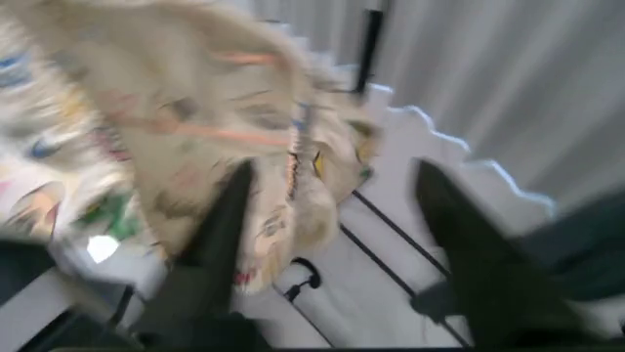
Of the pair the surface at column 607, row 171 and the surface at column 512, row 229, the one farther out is the surface at column 512, row 229.
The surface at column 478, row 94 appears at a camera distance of 46.0 inches.
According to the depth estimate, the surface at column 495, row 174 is 50.5 inches from the camera.
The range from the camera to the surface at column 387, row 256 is 42.9 inches.
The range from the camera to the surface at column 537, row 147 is 43.2 inches.
